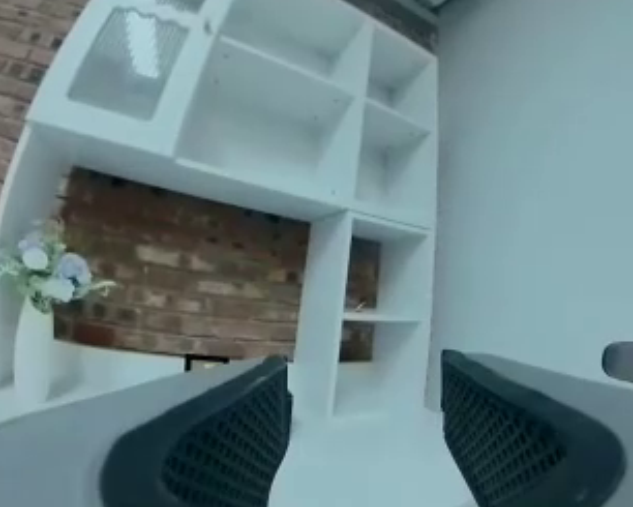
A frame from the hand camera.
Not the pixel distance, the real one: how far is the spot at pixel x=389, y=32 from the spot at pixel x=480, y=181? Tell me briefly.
~63.8 cm
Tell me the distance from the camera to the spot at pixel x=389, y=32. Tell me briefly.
It's about 83.9 cm away.
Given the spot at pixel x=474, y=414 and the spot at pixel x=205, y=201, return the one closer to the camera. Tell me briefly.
Looks like the spot at pixel x=474, y=414.
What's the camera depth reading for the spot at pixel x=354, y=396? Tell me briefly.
Looks like 87.8 cm.
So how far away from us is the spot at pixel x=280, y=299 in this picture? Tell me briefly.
It's 96.2 cm away.
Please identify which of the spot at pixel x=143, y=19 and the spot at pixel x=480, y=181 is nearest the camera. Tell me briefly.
It's the spot at pixel x=143, y=19.
